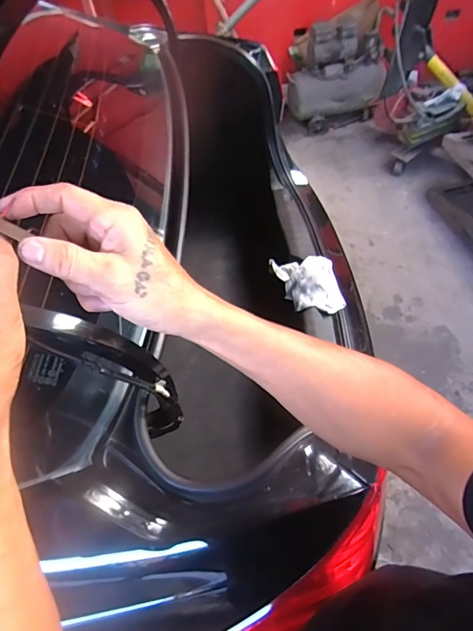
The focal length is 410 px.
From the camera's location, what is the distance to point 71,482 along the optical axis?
0.45m

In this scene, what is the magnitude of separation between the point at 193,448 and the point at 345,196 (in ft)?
5.31

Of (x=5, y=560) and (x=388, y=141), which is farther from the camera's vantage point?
(x=388, y=141)

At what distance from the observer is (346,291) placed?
1120 mm

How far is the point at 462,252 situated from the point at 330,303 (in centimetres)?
131.1

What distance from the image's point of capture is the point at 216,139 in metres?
1.22

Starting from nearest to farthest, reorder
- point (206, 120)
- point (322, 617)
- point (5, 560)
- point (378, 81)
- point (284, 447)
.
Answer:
point (5, 560) → point (322, 617) → point (284, 447) → point (206, 120) → point (378, 81)

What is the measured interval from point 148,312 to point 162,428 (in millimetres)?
285

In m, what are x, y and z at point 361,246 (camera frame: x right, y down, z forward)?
(0.609, -0.333, 2.010)

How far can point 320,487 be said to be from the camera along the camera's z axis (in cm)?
48.2

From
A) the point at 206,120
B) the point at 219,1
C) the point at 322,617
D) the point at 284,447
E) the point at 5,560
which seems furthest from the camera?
the point at 219,1

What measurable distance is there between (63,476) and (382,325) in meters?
1.50

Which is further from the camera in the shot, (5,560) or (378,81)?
(378,81)

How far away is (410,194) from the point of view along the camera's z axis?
7.384 feet

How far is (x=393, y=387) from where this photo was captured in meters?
0.34

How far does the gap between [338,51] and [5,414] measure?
256.6cm

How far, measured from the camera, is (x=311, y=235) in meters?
1.19

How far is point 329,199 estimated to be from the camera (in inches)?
89.56

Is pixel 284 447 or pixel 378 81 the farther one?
pixel 378 81

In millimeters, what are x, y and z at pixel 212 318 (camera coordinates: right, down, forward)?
(-18, 3, 310)

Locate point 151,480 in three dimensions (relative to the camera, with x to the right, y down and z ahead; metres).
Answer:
(-0.102, 0.198, 0.479)

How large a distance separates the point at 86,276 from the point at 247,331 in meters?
0.12

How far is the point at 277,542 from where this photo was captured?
0.52m
